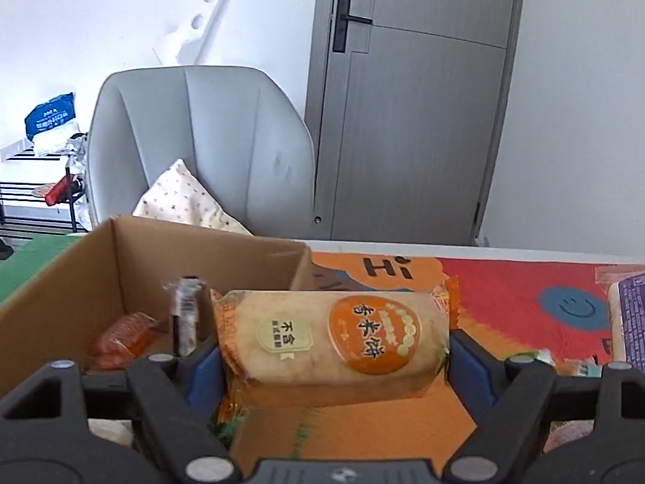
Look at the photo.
The physical width of the orange rice-cracker packet at <334, 340> comes out to 33 millimeters.
The 3D distance between the grey chair at <204, 146> and the open cardboard box at <16, 310> comes to 708 millimeters.
The range from the camera to the dark stick snack at <186, 316> is 292 millimeters.
